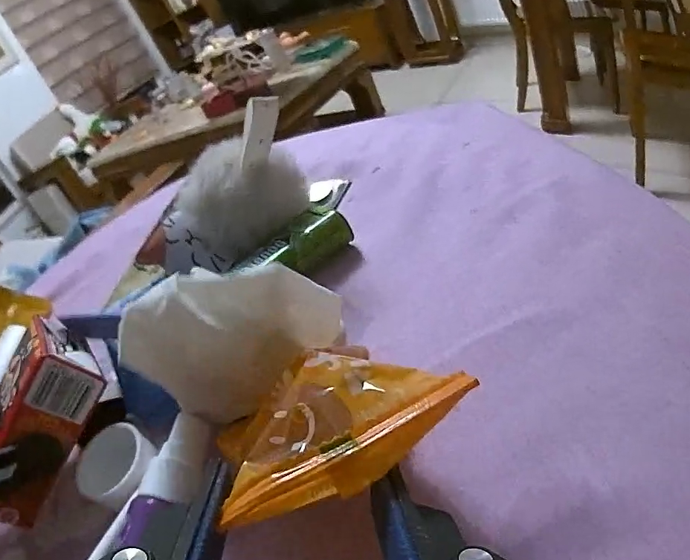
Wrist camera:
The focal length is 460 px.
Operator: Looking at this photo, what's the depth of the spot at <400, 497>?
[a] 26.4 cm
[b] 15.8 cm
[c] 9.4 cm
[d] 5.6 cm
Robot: [c]
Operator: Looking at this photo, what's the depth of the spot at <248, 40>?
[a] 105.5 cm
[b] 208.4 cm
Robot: [b]
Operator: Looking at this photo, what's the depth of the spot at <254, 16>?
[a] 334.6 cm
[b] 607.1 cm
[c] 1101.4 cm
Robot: [a]
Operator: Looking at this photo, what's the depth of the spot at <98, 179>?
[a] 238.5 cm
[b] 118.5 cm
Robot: [a]
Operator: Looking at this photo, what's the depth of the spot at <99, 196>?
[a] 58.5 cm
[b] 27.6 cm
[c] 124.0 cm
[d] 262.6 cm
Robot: [d]
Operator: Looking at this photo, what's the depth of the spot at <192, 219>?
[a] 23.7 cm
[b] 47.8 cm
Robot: [a]
